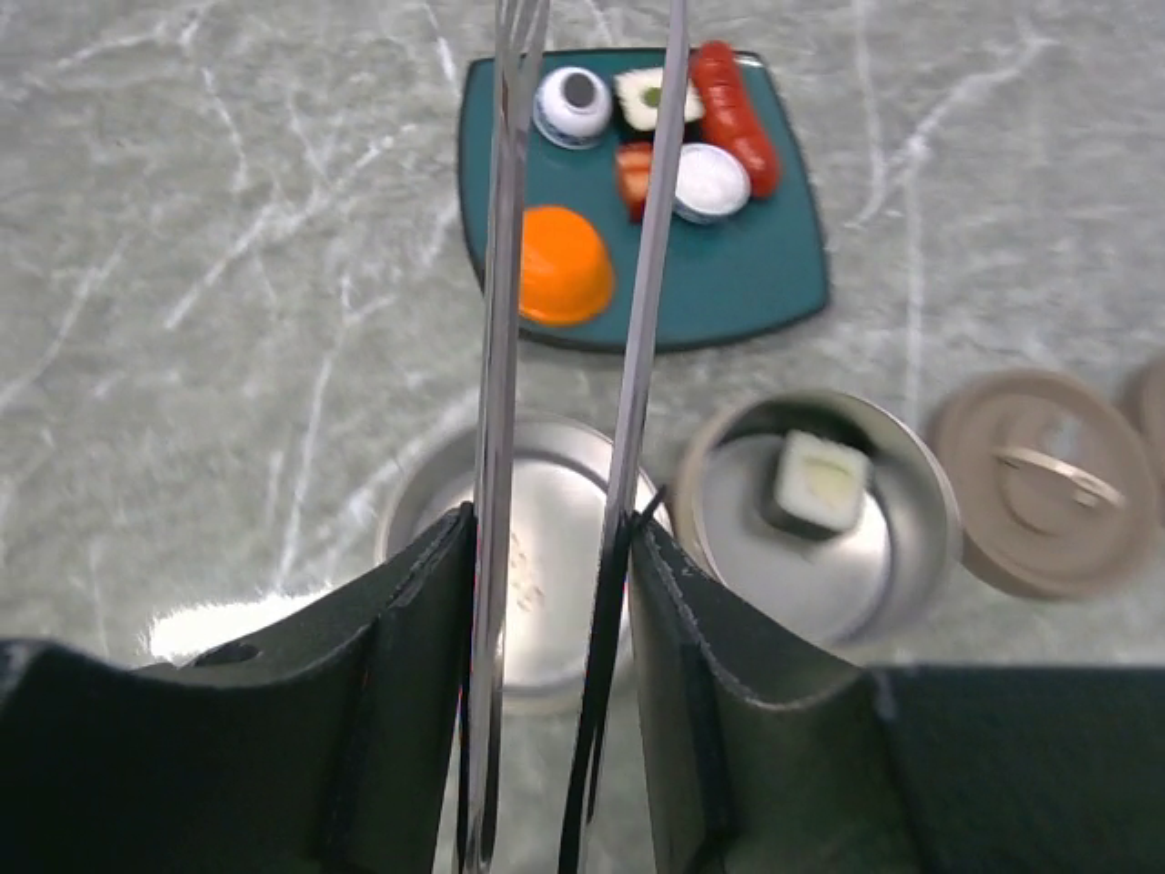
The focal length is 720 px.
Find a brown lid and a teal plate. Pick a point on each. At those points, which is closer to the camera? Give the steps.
Brown lid: at (1045, 465), depth ≈ 31.9 cm
Teal plate: at (747, 277), depth ≈ 36.5 cm
Compare the depths: 31.9 < 36.5
Closer to the camera: brown lid
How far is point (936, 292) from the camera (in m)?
0.393
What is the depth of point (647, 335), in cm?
14.6
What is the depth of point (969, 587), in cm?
33.9
